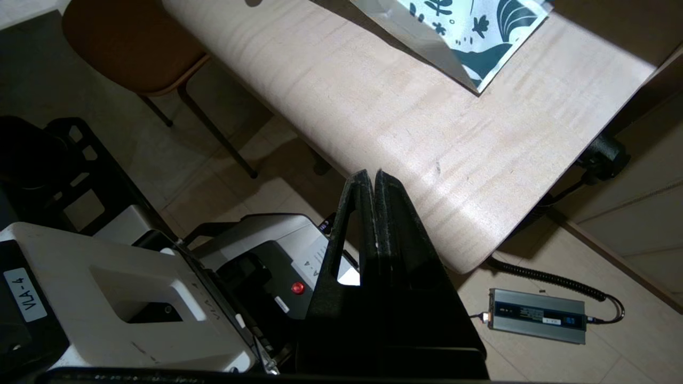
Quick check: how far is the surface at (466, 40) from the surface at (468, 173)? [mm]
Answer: approx. 121 millimetres
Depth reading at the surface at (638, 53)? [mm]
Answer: approx. 264 millimetres
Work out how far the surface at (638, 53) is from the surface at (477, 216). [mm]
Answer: approx. 182 millimetres
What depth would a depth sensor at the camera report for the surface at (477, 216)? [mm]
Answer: approx. 249 millimetres
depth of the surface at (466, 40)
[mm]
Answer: approx. 293 millimetres
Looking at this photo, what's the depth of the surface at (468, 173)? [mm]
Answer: approx. 259 millimetres
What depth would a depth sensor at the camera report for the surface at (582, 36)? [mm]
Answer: approx. 276 millimetres
